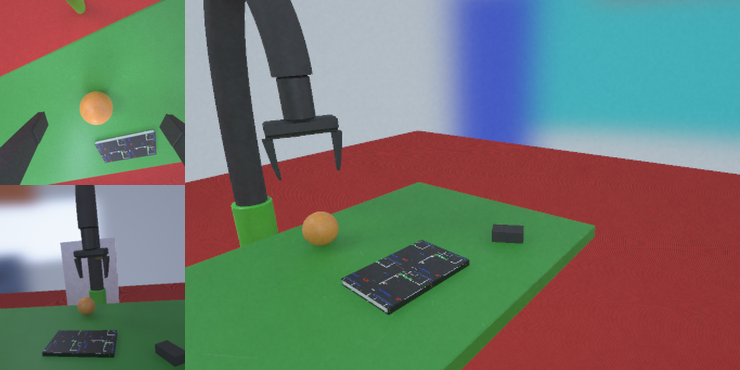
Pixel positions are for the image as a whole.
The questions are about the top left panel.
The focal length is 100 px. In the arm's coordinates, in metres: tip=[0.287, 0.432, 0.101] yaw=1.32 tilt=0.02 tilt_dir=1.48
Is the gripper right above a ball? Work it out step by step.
Ball: pixel (96, 108)
Spot straight below the gripper: (97, 71)
Gap right in the image ~ -0.004 m
Gap up in the image ~ -0.044 m
Image right, in the arm's axes = (cos(yaw), sin(yaw)) = (cos(1.32), sin(1.32)) = (0.248, 0.969)
Image up, in the arm's axes = (-sin(yaw), cos(yaw)) = (-0.969, 0.248)
Move = gap right * image right + gap up * image up = -0.004 * (0.248, 0.969) + (-0.044) * (-0.969, 0.248) = (0.042, -0.015) m
New position = tip + move = (0.287, 0.432) + (0.042, -0.015) = (0.329, 0.417) m
Length of the move = sqrt(0.042**2 + (-0.015)**2) = 0.045 m
Lined up (within 0.02 m)? 0.045 >= 0.02, so no
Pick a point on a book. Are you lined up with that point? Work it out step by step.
Book: pixel (127, 146)
Spot straight below the gripper: (97, 71)
Gap right in the image ~ 0.102 m
Gap up in the image ~ -0.240 m
Image right, in the arm's axes = (cos(yaw), sin(yaw)) = (cos(1.32), sin(1.32)) = (0.248, 0.969)
Image up, in the arm's axes = (-sin(yaw), cos(yaw)) = (-0.969, 0.248)
Move = gap right * image right + gap up * image up = 0.102 * (0.248, 0.969) + (-0.240) * (-0.969, 0.248) = (0.258, 0.039) m
New position = tip + move = (0.287, 0.432) + (0.258, 0.039) = (0.545, 0.471) m
Length of the move = sqrt(0.258**2 + 0.039**2) = 0.261 m
Lined up (within 0.02 m)? 0.261 >= 0.02, so no
